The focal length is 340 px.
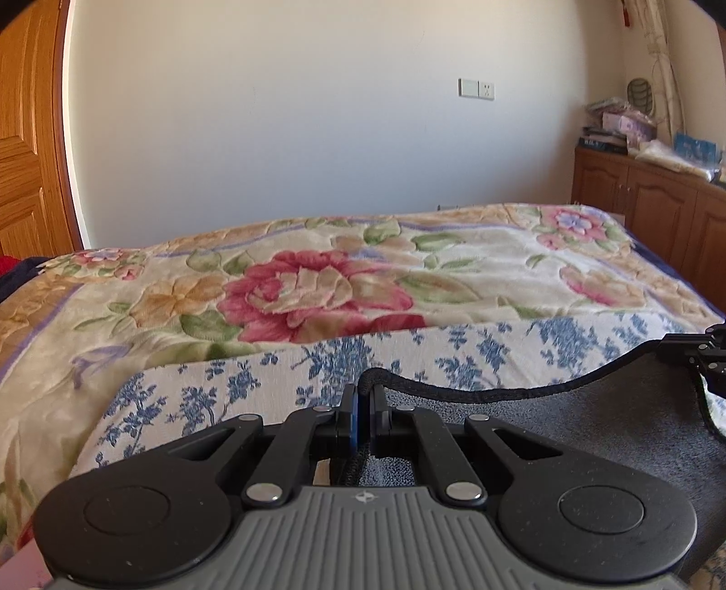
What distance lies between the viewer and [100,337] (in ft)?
1.168

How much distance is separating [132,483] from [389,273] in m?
0.464

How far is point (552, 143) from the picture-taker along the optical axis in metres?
1.318

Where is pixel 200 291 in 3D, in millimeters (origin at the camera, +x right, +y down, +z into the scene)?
(-251, -36, 469)

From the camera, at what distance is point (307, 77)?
1.095 m

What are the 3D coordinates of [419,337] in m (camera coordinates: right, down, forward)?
(0.050, 0.022, 0.314)

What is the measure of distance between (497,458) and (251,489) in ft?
0.183

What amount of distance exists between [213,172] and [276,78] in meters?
0.475

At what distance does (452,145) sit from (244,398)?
1405mm

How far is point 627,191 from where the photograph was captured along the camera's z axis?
105.6 cm

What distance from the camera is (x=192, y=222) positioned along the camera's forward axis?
1323 mm

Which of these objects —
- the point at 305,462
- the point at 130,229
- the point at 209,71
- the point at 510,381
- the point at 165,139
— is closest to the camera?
the point at 305,462

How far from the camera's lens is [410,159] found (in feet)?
4.333

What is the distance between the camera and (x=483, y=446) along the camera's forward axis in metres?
0.079

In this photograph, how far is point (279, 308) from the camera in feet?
1.383

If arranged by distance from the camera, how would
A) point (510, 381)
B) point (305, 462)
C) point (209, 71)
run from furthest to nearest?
point (209, 71)
point (510, 381)
point (305, 462)

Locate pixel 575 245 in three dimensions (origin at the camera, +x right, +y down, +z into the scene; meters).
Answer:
(0.438, -0.146, 0.602)

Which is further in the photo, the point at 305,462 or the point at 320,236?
the point at 320,236

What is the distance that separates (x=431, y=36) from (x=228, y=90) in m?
0.873

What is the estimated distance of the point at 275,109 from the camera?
1.145m

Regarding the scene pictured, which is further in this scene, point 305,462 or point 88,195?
point 88,195

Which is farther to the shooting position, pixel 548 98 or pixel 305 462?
pixel 548 98

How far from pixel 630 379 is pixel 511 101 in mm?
1502
